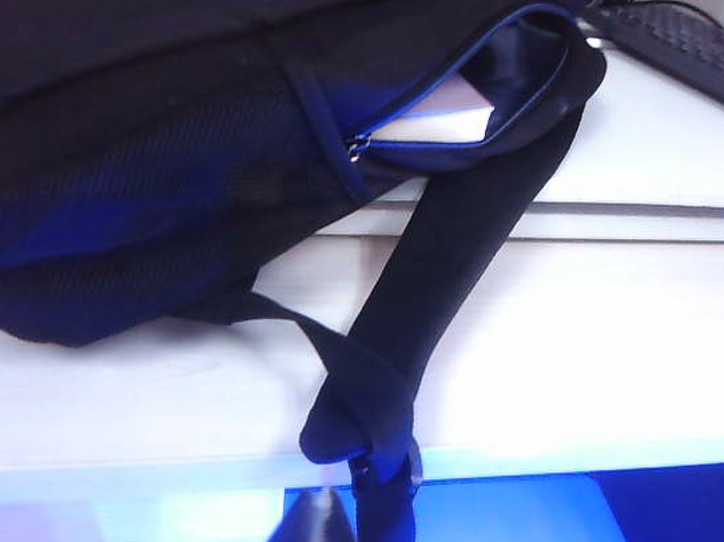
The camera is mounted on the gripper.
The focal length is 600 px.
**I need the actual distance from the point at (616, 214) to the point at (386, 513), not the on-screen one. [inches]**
roughly 10.7 inches

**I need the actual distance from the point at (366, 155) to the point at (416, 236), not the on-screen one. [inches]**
roughly 2.2 inches

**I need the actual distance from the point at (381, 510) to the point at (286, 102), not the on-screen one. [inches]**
roughly 7.1 inches

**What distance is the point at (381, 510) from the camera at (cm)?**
24.6 centimeters or so.

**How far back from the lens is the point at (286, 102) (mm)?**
It's about 274 millimeters away.

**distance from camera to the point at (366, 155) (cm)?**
Around 31.6 centimeters.

